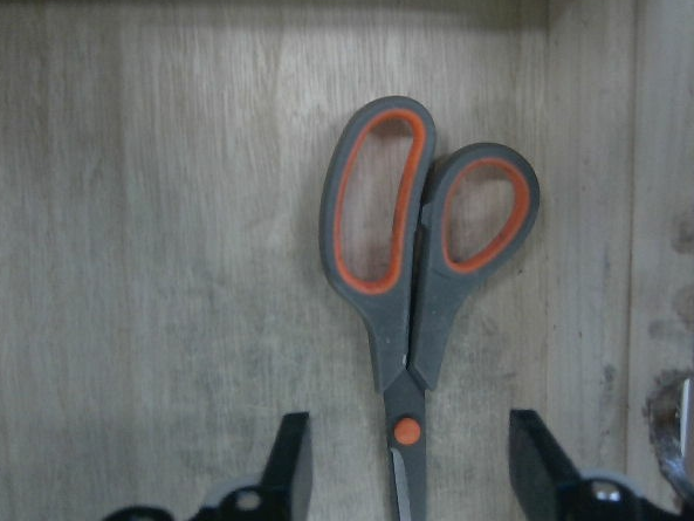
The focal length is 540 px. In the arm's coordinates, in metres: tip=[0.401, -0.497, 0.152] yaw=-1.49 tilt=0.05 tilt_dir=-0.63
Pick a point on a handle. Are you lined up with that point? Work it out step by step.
Handle: pixel (380, 299)
Where the gripper would land: (398, 388)
Gap right in the picture ≈ -0.006 m
Gap up in the picture ≈ 0.036 m
Picture right, in the arm's axes = (cos(yaw), sin(yaw)) = (cos(-1.49), sin(-1.49)) = (0.081, -0.997)
Picture up, in the arm's axes = (-sin(yaw), cos(yaw)) = (0.997, 0.081)
Move = gap right * picture right + gap up * picture up = -0.006 * (0.081, -0.997) + 0.036 * (0.997, 0.081) = (0.035, 0.009) m
New position = tip + move = (0.401, -0.497) + (0.035, 0.009) = (0.436, -0.488) m
Length of the move = sqrt(0.035^2 + 0.009^2) = 0.036 m
Lined up (within 0.02 m)? 0.036 >= 0.02, so no
